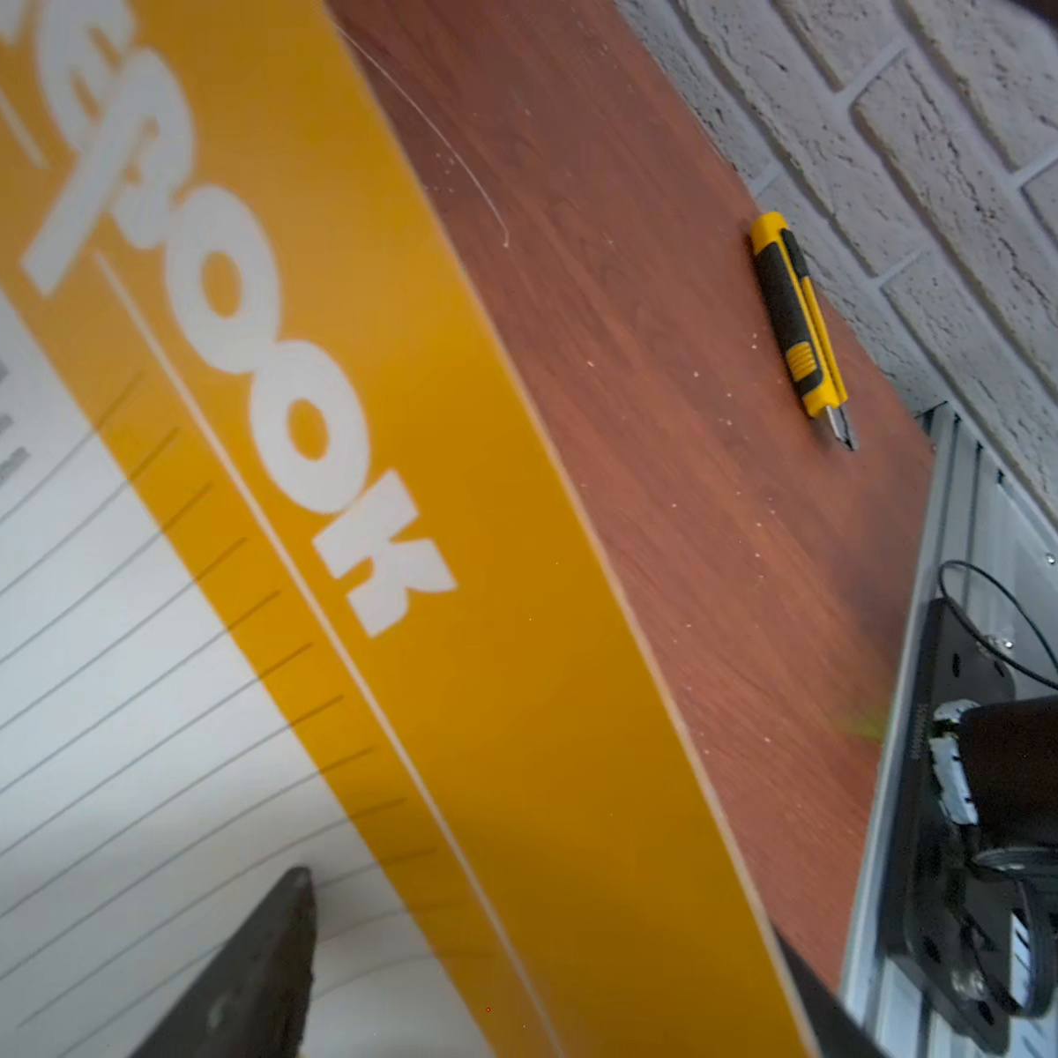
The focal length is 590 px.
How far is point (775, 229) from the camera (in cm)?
36.7
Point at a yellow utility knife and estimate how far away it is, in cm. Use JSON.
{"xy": [797, 319], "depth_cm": 34.5}
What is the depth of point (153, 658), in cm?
9.5
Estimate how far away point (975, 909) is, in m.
0.248
